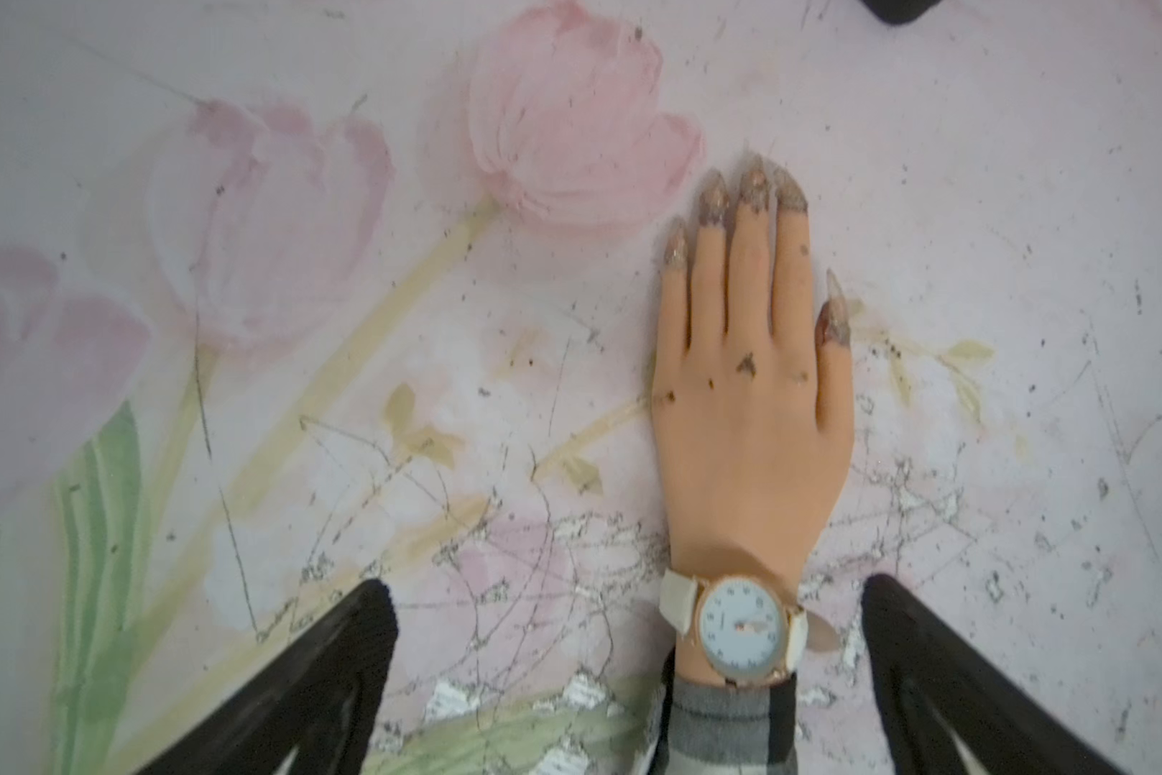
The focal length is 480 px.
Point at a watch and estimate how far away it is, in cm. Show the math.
Position in the image: (730, 615)
Endpoints: (671, 624), (808, 635)
Apparent span = √((808 - 671)² + (635 - 624)²) = 137 px
Real span ≈ 5.0 cm
Depth = focal length · real span / apparent span = 480 · 5.0 / 137 = 17.5 cm
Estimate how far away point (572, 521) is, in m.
0.20
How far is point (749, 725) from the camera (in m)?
0.17
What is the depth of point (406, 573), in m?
0.19
